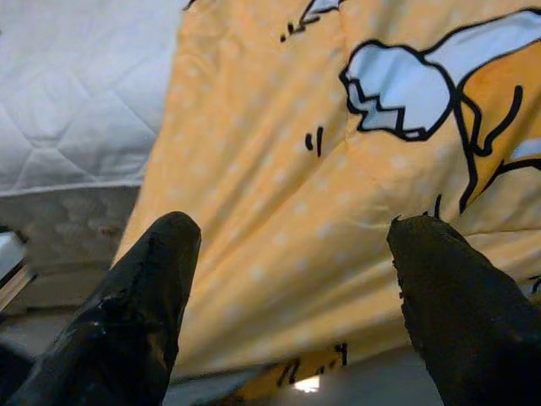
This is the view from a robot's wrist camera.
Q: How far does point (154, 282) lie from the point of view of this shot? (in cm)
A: Approximately 7.0 cm.
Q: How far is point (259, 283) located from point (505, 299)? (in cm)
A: Approximately 17.4 cm.
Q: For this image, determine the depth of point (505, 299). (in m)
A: Approximately 0.063 m.
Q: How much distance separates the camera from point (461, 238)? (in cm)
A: Approximately 8.3 cm.
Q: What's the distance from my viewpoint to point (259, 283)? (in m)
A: Approximately 0.226 m.
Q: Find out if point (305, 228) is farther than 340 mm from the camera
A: No.
